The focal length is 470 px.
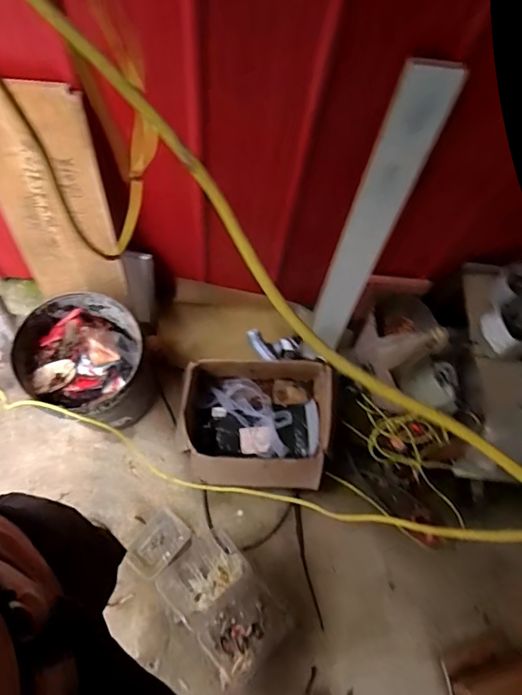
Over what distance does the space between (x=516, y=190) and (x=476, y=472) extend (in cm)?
80.1

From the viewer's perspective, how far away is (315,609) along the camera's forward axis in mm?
1280

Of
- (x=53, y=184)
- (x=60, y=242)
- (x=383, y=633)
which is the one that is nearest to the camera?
(x=53, y=184)

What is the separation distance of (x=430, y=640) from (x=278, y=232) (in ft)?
3.870

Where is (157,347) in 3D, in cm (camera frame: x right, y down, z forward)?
(-31.8, 0.1, 144.4)

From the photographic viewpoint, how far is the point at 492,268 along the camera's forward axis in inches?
50.17

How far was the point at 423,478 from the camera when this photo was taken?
4.733 feet

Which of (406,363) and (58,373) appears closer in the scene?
(58,373)

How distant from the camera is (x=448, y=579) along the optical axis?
130.7cm

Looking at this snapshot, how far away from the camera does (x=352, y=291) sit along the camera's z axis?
1.291m

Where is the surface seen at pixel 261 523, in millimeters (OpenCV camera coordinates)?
(1, 496, 1326)

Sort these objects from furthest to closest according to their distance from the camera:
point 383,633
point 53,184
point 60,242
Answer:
point 383,633
point 60,242
point 53,184

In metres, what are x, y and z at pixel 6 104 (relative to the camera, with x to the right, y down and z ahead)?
(-0.469, -0.450, 0.869)

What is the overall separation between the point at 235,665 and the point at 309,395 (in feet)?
2.438

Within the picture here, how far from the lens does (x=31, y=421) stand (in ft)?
4.433

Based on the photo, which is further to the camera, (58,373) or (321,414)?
(321,414)

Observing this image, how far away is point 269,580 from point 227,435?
409 mm

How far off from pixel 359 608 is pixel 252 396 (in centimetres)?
65.4

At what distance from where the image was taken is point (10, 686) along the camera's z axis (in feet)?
0.978

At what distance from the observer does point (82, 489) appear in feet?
4.407

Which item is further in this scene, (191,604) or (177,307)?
(177,307)

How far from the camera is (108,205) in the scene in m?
1.019

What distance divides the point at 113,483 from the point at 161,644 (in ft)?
1.415
